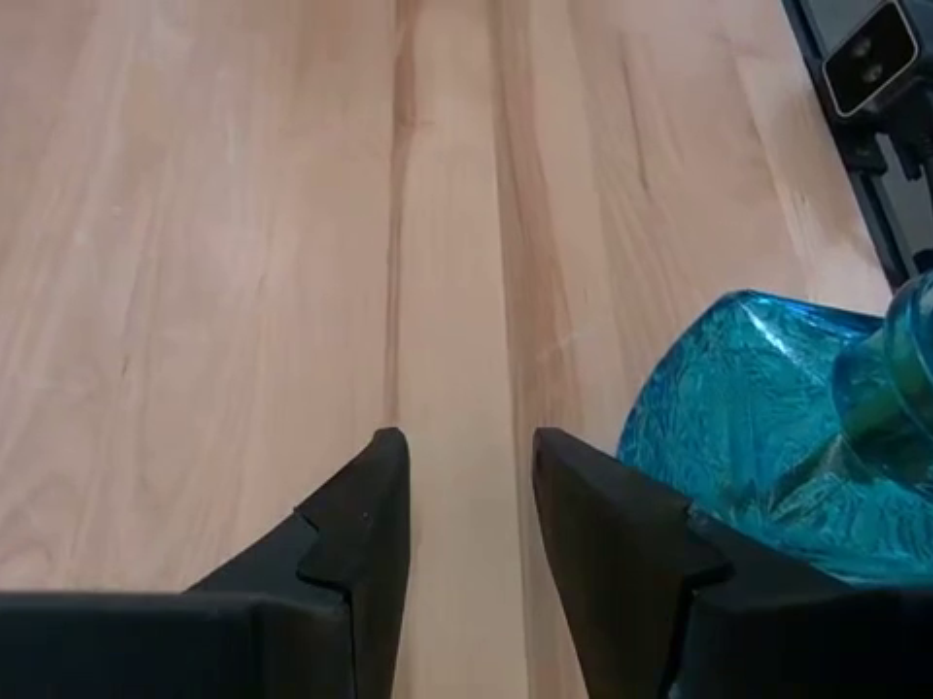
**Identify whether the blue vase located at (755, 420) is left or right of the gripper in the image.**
Right

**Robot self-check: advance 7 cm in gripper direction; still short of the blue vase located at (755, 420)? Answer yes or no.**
No

